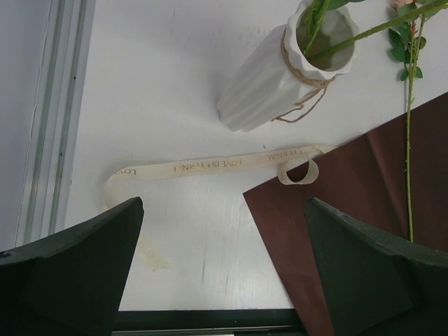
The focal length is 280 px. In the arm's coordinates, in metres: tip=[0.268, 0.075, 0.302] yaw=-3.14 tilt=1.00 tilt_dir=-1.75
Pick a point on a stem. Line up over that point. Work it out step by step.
Stem: pixel (411, 15)
Spot straight below the gripper: (173, 198)
Offset right in the image ≈ 0.144 m
Offset up in the image ≈ 0.136 m
Image right, in the arm's axes = (cos(yaw), sin(yaw)) = (cos(-3.14), sin(-3.14)) = (-1.000, -0.002)
Image up, in the arm's axes = (-sin(yaw), cos(yaw)) = (0.002, -1.000)
Move = offset right × image right + offset up × image up = 0.144 × (-1.000, -0.002) + 0.136 × (0.002, -1.000) = (-0.144, -0.136) m
Goal = tip + move = (0.268, 0.075) + (-0.144, -0.136) = (0.124, -0.061) m
Length of the move = √((-0.144)² + (-0.136)²) = 0.198 m
Lined up before the move (within 0.02 m)? 0.198 ≥ 0.02, so no
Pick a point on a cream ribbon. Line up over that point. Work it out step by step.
Cream ribbon: pixel (290, 157)
Spot straight below the gripper: (173, 198)
Offset right in the image ≈ 0.196 m
Offset up in the image ≈ 0.070 m
Image right, in the arm's axes = (cos(yaw), sin(yaw)) = (cos(-3.14), sin(-3.14)) = (-1.000, -0.002)
Image up, in the arm's axes = (-sin(yaw), cos(yaw)) = (0.002, -1.000)
Move = offset right × image right + offset up × image up = 0.196 × (-1.000, -0.002) + 0.070 × (0.002, -1.000) = (-0.196, -0.070) m
Goal = tip + move = (0.268, 0.075) + (-0.196, -0.070) = (0.072, 0.005) m
Length of the move = √((-0.196)² + (-0.070)²) = 0.208 m
Lined up before the move (within 0.02 m)? 0.208 ≥ 0.02, so no
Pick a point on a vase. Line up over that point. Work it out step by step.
Vase: pixel (264, 90)
Spot straight below the gripper: (173, 198)
Offset right in the image ≈ 0.076 m
Offset up in the image ≈ 0.114 m
Image right, in the arm's axes = (cos(yaw), sin(yaw)) = (cos(-3.14), sin(-3.14)) = (-1.000, -0.002)
Image up, in the arm's axes = (-sin(yaw), cos(yaw)) = (0.002, -1.000)
Move = offset right × image right + offset up × image up = 0.076 × (-1.000, -0.002) + 0.114 × (0.002, -1.000) = (-0.076, -0.114) m
Goal = tip + move = (0.268, 0.075) + (-0.076, -0.114) = (0.192, -0.039) m
Length of the move = √((-0.076)² + (-0.114)²) = 0.137 m
Lined up before the move (within 0.02 m)? 0.137 ≥ 0.02, so no
